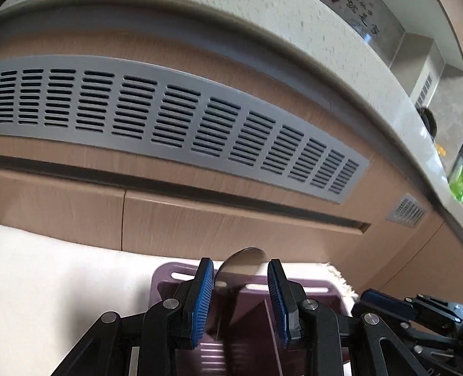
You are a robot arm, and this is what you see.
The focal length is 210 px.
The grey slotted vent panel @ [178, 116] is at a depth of 168 millimetres.
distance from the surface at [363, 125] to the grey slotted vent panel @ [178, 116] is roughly 215 millimetres
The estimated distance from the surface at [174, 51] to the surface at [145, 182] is 134 millimetres.
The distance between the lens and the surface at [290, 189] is 249 millimetres.
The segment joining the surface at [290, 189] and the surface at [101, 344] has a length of 241 millimetres.
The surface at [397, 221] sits 404 millimetres from the camera.
